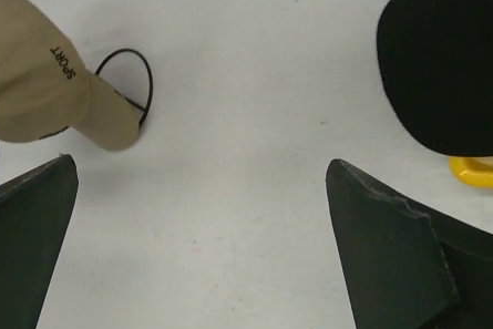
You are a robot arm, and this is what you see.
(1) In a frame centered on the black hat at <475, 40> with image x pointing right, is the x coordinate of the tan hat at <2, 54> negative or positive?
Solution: negative
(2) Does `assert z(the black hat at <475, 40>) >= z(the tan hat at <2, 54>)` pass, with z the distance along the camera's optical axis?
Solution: no
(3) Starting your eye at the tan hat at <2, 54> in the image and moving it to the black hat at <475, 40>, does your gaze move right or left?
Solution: right
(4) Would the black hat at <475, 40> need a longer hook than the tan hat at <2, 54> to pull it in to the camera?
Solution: no
